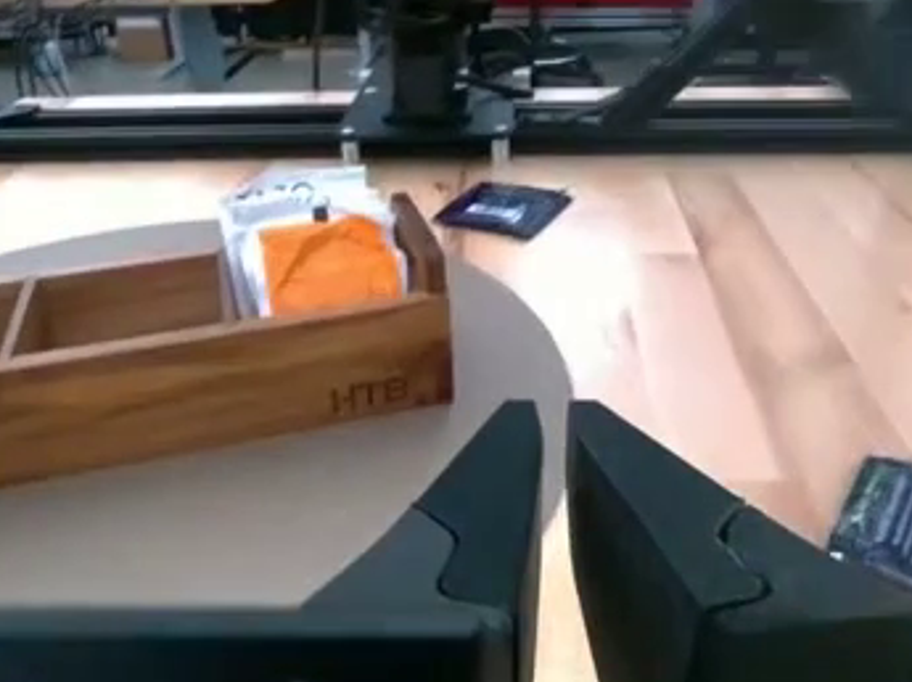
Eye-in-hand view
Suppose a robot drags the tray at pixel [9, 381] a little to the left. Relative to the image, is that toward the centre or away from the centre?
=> away from the centre
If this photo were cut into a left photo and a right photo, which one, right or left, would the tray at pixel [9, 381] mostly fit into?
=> left
